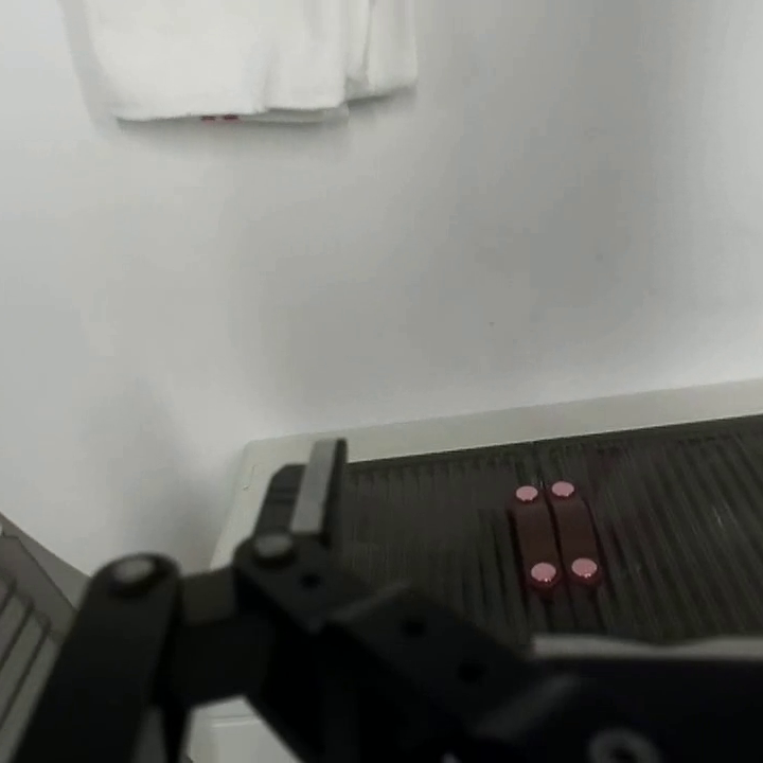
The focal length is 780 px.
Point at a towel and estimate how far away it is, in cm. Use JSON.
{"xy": [211, 59], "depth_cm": 47.3}
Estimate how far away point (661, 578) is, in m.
0.454
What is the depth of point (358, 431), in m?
0.662
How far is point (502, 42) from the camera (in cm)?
50.0
